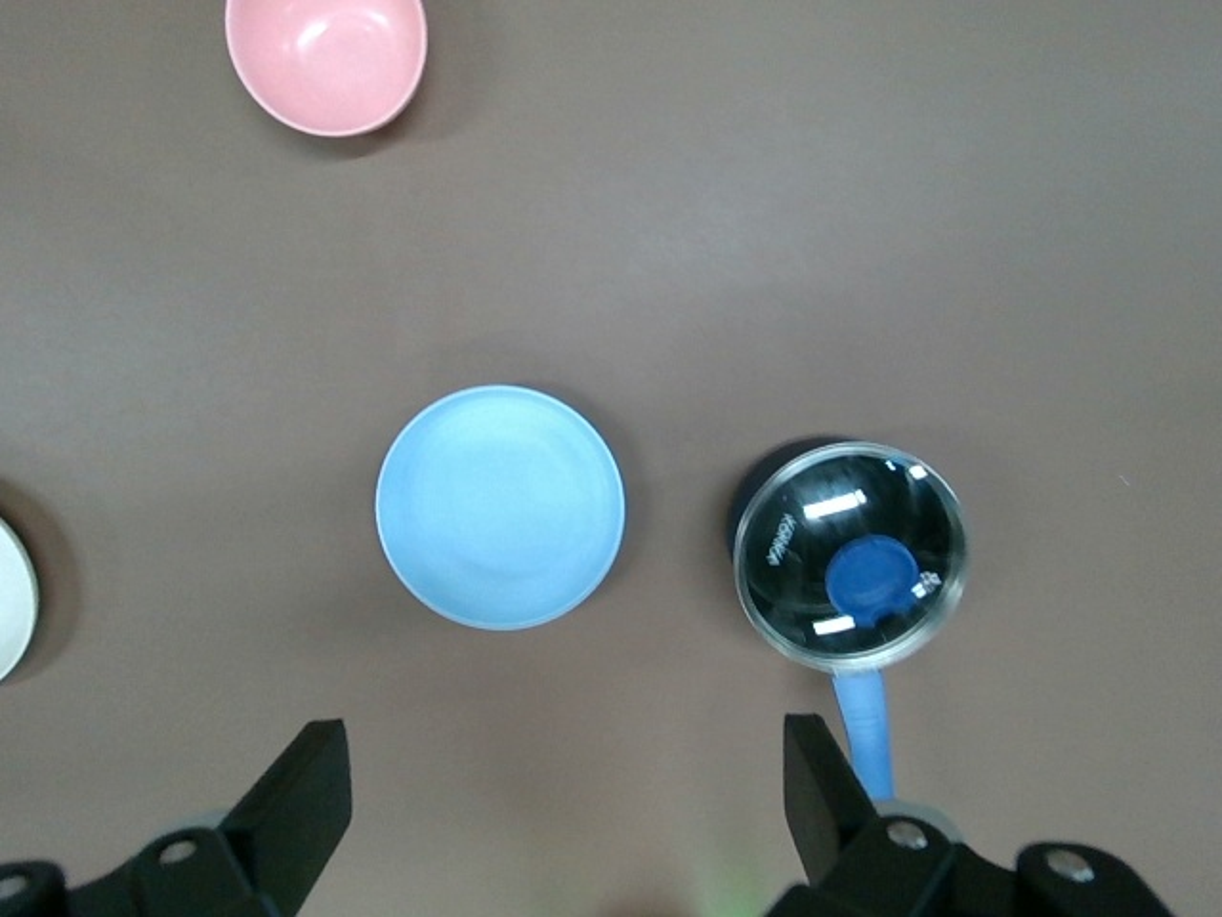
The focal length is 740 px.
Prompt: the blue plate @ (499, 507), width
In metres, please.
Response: 0.199

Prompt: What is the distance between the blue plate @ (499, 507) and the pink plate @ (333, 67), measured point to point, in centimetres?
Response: 36.0

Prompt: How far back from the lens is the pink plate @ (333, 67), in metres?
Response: 0.552

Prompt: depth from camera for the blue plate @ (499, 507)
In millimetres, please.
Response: 618

